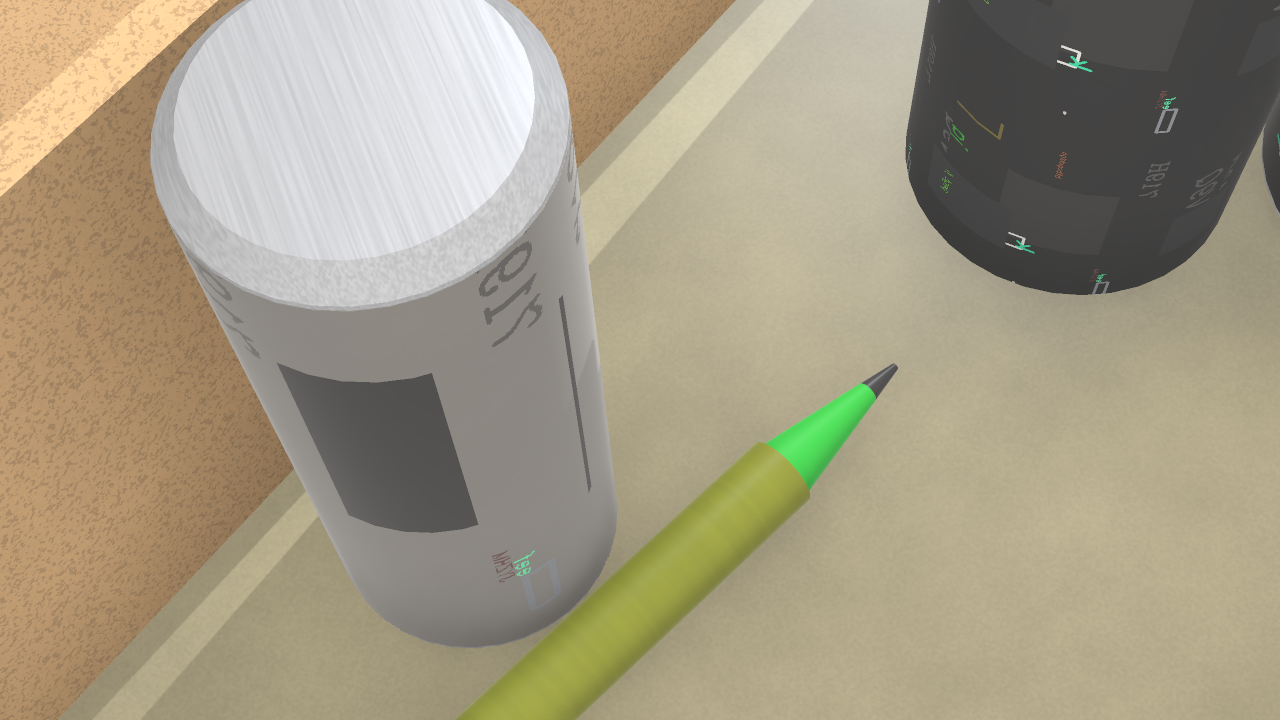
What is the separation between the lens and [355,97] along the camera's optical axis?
0.708 feet

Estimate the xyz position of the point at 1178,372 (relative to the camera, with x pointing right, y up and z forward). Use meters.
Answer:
(0.107, -0.002, 0.343)

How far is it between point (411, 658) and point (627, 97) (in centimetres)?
12.9

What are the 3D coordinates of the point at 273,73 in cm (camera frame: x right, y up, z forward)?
(-4.6, 3.6, 21.8)

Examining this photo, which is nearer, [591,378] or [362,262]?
[362,262]

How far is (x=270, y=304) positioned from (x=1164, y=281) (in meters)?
0.209

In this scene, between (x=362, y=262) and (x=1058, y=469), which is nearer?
(x=362, y=262)

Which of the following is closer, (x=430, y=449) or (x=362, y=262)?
(x=362, y=262)

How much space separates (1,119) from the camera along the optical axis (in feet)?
1.244

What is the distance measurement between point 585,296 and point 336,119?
50 millimetres

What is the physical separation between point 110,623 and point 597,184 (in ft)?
0.438

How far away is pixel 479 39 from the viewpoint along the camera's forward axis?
21.9 centimetres

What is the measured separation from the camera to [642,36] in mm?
362

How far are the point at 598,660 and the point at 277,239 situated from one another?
4.93 inches

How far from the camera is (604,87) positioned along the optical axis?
0.360m

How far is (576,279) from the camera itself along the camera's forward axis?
0.785ft

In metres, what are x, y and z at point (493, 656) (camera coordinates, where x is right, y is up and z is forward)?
(-0.027, -0.055, 0.321)

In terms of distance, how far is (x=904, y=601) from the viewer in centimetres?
32.3

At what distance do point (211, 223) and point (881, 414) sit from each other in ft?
0.550

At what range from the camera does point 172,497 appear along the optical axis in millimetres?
308

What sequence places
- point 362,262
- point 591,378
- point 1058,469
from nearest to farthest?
point 362,262 < point 591,378 < point 1058,469

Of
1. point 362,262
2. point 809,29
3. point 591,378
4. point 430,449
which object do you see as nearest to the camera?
point 362,262

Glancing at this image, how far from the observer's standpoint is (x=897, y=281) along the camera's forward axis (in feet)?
1.166
